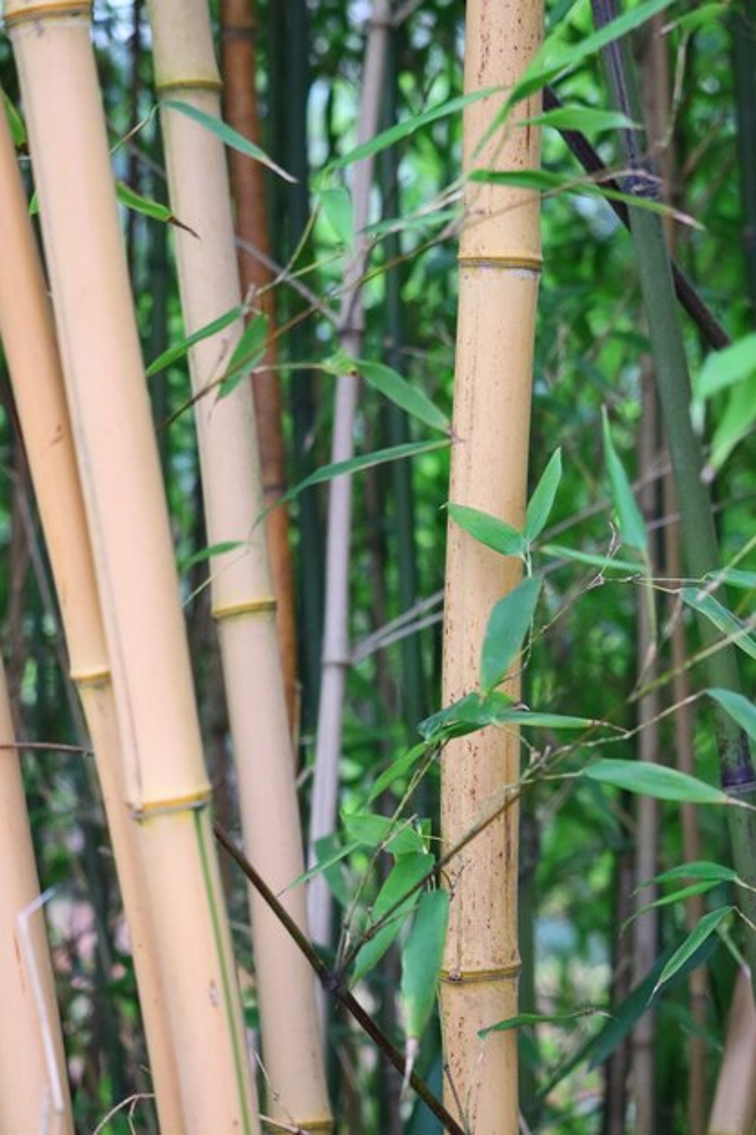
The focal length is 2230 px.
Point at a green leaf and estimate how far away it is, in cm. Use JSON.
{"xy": [363, 465], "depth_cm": 124.0}
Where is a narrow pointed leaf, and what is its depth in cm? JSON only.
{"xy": [423, 960], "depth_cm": 114.7}
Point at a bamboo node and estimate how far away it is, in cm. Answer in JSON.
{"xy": [503, 261], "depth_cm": 127.1}
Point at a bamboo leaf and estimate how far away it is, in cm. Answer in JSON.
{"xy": [408, 127], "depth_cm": 116.0}
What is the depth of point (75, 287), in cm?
113.7
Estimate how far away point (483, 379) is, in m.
1.279
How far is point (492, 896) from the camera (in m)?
1.295
